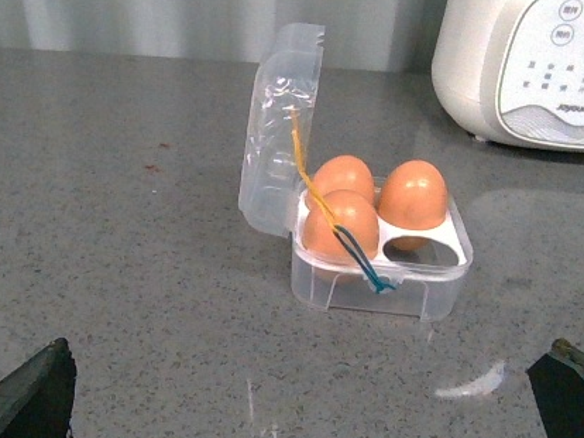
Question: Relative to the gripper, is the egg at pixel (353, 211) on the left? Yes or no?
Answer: no

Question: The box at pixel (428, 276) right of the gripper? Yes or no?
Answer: yes

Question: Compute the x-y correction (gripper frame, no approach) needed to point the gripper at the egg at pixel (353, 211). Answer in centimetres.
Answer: 4.6 cm to the right; 6.9 cm down

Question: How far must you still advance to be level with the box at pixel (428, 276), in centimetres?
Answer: ~17.7 cm

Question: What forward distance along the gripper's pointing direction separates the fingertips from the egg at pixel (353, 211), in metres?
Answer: ~0.195 m

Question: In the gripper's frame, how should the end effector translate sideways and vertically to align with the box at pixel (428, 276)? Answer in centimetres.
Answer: 8.6 cm to the right; 9.9 cm down

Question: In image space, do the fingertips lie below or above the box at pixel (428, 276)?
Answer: below

